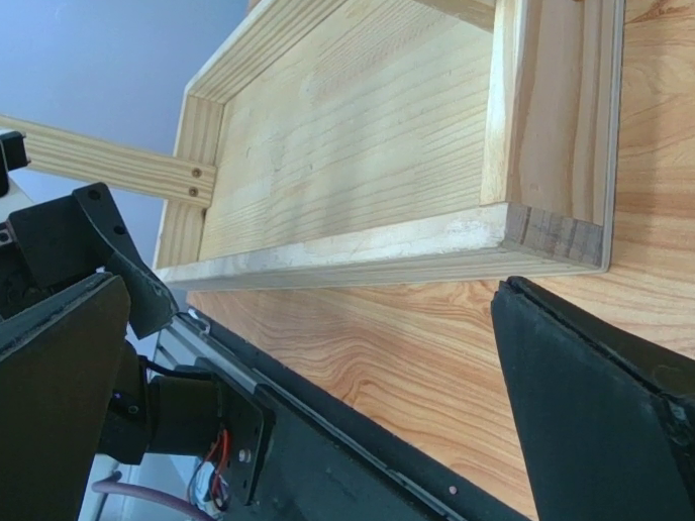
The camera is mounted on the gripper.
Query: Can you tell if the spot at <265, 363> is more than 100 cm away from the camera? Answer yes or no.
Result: no
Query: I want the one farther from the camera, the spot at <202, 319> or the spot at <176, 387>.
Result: spot at <202, 319>
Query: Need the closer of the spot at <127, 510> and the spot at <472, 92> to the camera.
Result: spot at <472, 92>
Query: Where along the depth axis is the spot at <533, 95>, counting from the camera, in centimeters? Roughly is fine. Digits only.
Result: 23
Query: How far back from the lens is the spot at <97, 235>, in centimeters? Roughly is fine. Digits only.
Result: 38
